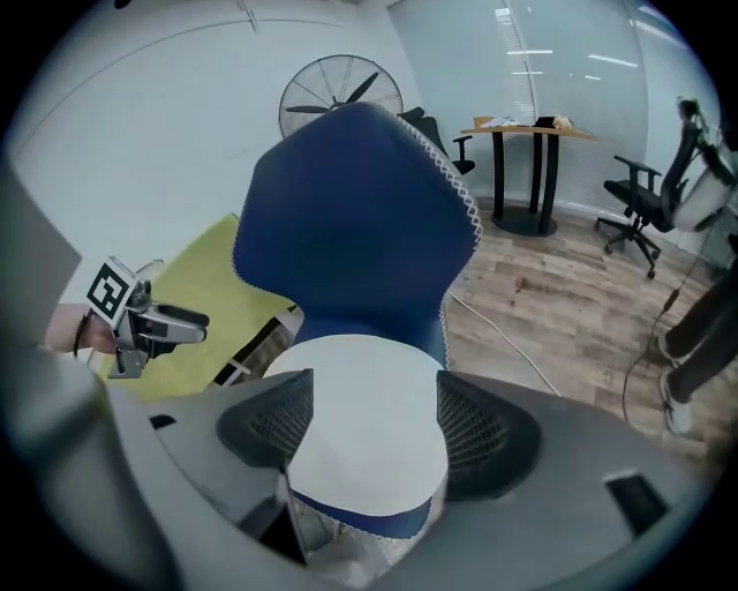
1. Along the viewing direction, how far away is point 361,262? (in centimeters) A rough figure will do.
The camera is 28 centimeters from point 361,262.
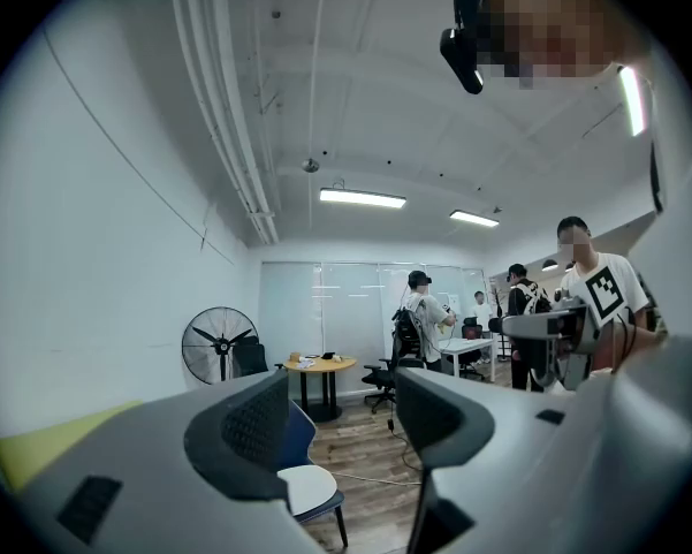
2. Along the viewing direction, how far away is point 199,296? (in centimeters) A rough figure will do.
The camera is 154 centimeters from point 199,296.
